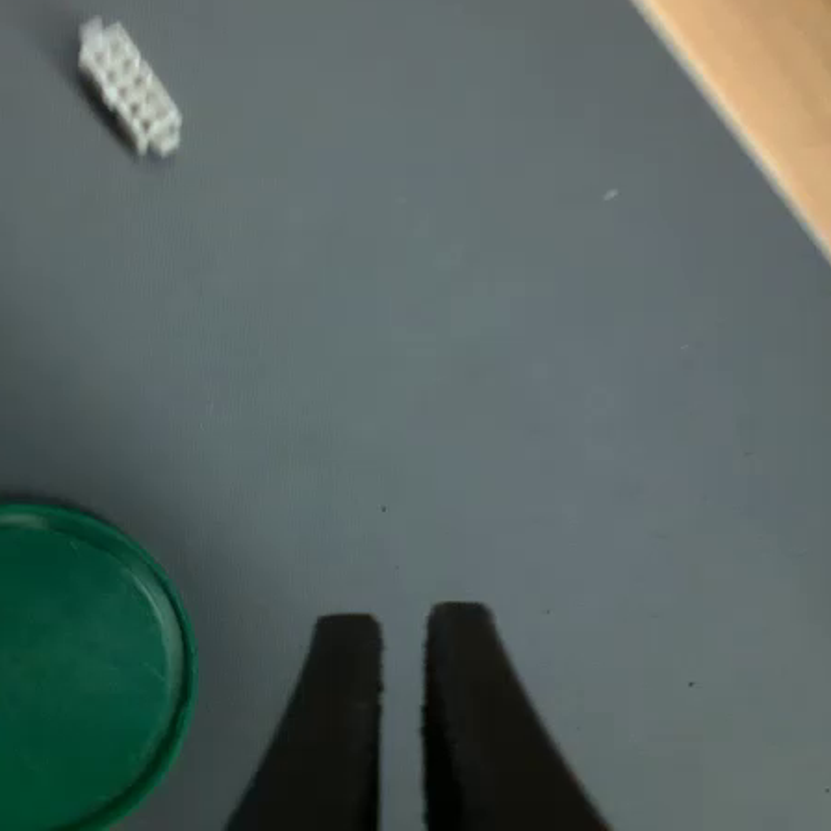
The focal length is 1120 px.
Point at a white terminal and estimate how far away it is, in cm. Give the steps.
Pixel: (128, 82)
Edges: (84, 22), (171, 153)
Size in the image = √((171 - 84)² + (153 - 22)²) = 157 px
Actual size ≈ 3.5 cm
Depth = focal length · actual size / size in the image = 1120 · 3.5 / 157 = 25.0 cm
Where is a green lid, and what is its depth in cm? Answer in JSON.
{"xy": [4, 661], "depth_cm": 26.9}
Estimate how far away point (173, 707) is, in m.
0.278
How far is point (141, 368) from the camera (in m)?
0.271
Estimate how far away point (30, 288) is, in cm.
26.5
